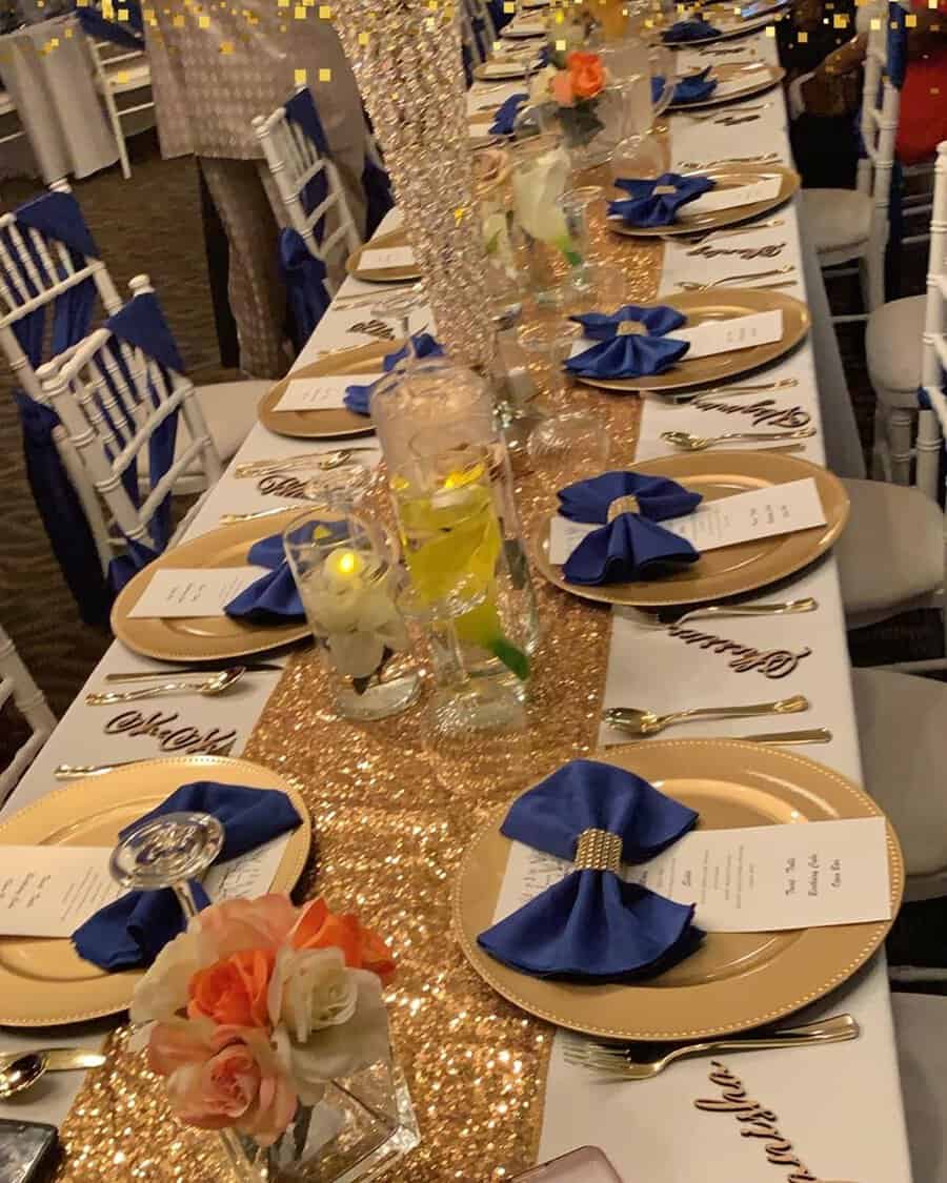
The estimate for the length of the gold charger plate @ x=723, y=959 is 0.31m.
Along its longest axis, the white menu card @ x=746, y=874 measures 0.29m.
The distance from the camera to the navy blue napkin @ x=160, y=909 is 1.57m.
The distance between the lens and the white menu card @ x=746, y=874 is 1.50m.
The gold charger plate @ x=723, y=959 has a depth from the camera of 1.44m.
